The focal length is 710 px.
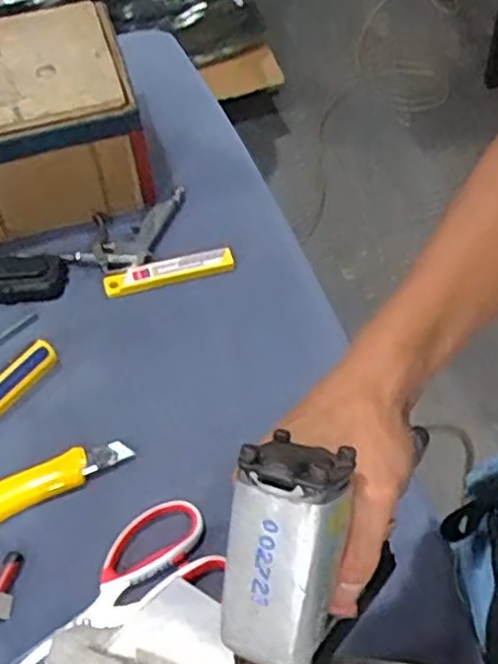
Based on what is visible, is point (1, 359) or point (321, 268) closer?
point (1, 359)

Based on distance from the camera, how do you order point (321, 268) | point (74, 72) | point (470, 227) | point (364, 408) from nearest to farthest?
point (364, 408) < point (470, 227) < point (74, 72) < point (321, 268)

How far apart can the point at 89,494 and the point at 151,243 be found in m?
0.290

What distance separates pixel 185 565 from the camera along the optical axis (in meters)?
0.536

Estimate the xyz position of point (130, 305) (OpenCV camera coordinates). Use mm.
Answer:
(-121, -25, 731)

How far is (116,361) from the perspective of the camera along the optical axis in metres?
0.706

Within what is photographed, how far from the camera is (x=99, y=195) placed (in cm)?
78.7

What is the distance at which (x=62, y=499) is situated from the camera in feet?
1.937

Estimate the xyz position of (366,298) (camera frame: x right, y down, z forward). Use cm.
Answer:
(28.5, -7.7, 173.0)

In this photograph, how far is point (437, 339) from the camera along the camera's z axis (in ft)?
1.154

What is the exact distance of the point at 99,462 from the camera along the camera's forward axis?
1.987 feet

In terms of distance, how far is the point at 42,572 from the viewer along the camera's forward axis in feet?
1.803

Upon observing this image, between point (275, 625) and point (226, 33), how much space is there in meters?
2.043

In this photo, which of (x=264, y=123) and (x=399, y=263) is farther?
(x=264, y=123)

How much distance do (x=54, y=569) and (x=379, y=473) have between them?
346mm

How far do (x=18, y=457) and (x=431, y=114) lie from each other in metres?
1.856

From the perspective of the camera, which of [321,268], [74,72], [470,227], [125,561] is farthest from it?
[321,268]

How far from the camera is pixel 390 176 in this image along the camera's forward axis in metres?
2.001

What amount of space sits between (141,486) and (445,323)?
0.342 m

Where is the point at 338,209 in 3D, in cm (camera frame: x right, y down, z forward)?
(23.7, -31.7, 190.3)

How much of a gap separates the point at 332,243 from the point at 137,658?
5.034 feet

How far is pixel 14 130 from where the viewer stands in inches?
27.92
